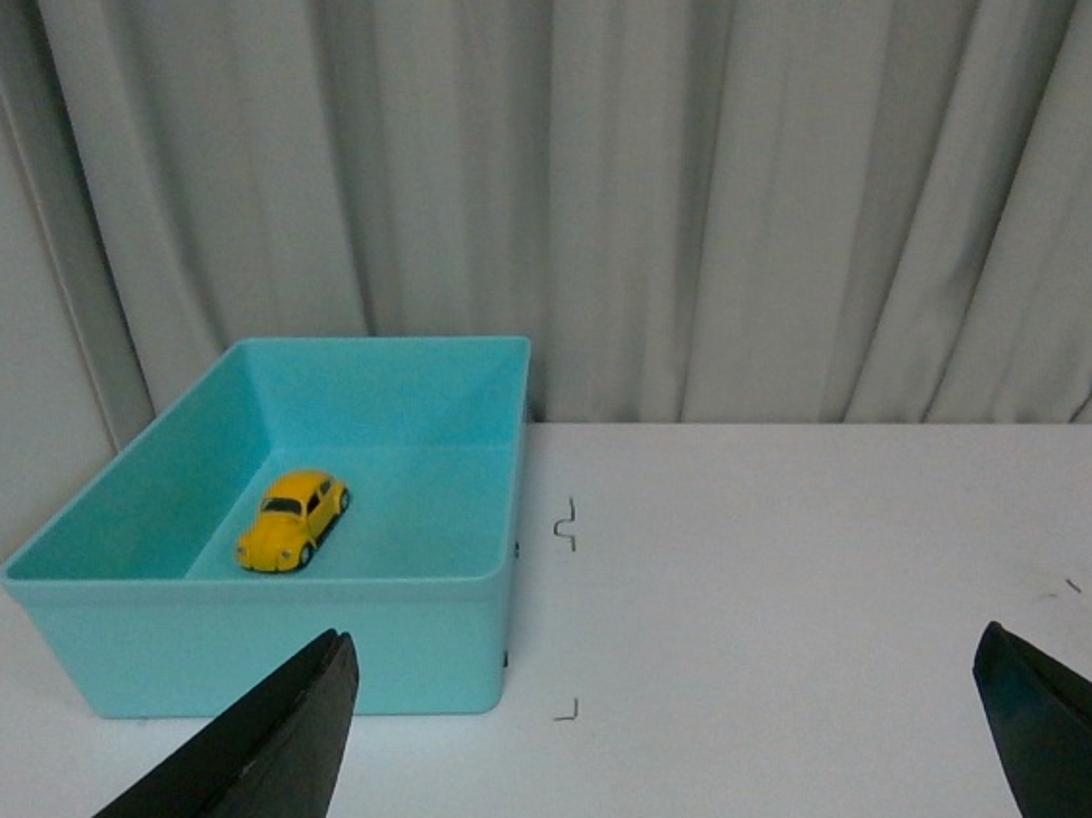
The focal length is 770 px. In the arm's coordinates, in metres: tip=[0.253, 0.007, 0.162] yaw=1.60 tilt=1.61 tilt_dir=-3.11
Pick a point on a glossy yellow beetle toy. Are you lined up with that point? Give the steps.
Glossy yellow beetle toy: at (290, 521)
Spot straight below the gripper: below the image
Offset right in the image ≈ -0.193 m
Offset up in the image ≈ 0.348 m
Image right, in the arm's axes = (cos(yaw), sin(yaw)) = (cos(1.60), sin(1.60)) = (-0.029, 1.000)
Image up, in the arm's axes = (-sin(yaw), cos(yaw)) = (-1.000, -0.029)
Move = offset right × image right + offset up × image up = -0.193 × (-0.029, 1.000) + 0.348 × (-1.000, -0.029) = (-0.342, -0.203) m
New position = tip + move = (0.253, 0.007) + (-0.342, -0.203) = (-0.089, -0.196) m
Distance to move = √((-0.342)² + (-0.203)²) = 0.398 m
Lined up (within 0.02 m)? 0.398 ≥ 0.02, so no
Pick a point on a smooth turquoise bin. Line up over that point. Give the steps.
Smooth turquoise bin: at (452, 618)
Spot straight below the gripper: below the image
Offset right in the image ≈ -0.066 m
Offset up in the image ≈ 0.208 m
Image right, in the arm's axes = (cos(yaw), sin(yaw)) = (cos(1.60), sin(1.60)) = (-0.029, 1.000)
Image up, in the arm's axes = (-sin(yaw), cos(yaw)) = (-1.000, -0.029)
Move = offset right × image right + offset up × image up = -0.066 × (-0.029, 1.000) + 0.208 × (-1.000, -0.029) = (-0.206, -0.072) m
New position = tip + move = (0.253, 0.007) + (-0.206, -0.072) = (0.047, -0.065) m
Distance to move = √((-0.206)² + (-0.072)²) = 0.218 m
Already lined up (within 0.02 m)? 0.218 ≥ 0.02, so no
